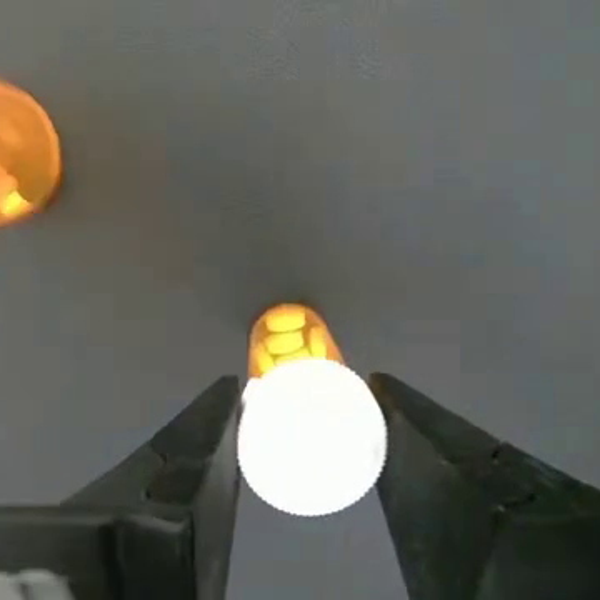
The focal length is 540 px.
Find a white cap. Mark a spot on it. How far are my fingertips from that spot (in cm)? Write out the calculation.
Where the fingertips would meet: at (301, 395), depth ≈ 10.9 cm
White cap: at (310, 425), depth ≈ 8.9 cm
Forward = object depth - fingertip depth = 8.9 - 10.9 = -2.0 cm
Right of the fingertips ≈ 0.0 cm
Down from the fingertips ≈ 0.2 cm
Distance = √(forward² + right² + down²) = √((-2.0)² + 0.0² + 0.2²) = 2.0 cm
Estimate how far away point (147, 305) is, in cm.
16.2
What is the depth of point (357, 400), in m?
0.090
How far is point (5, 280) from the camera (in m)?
0.162
